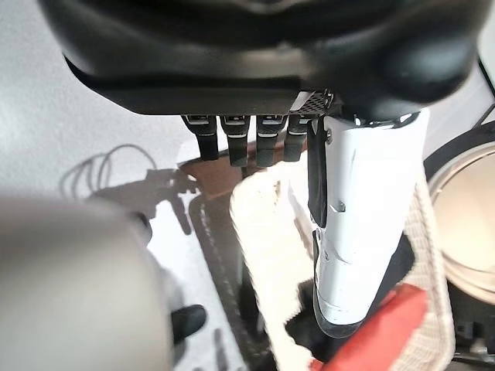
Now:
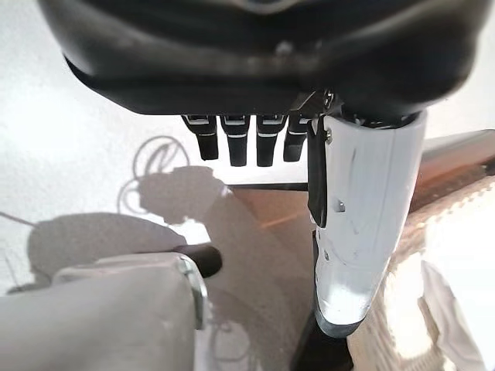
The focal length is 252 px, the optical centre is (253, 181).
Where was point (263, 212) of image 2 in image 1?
[218, 171]
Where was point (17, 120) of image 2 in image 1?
out of view
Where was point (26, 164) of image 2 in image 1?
out of view
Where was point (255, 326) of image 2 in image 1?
[219, 263]
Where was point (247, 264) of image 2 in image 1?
[208, 215]
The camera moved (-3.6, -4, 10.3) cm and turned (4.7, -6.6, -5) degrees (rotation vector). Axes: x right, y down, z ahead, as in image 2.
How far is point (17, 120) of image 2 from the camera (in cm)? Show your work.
Same point in image 1: out of view, so can't triangulate
Depth by eye ≈ 39.8 cm
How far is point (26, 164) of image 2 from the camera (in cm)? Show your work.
Same point in image 1: out of view, so can't triangulate
Depth by eye ≈ 39.5 cm
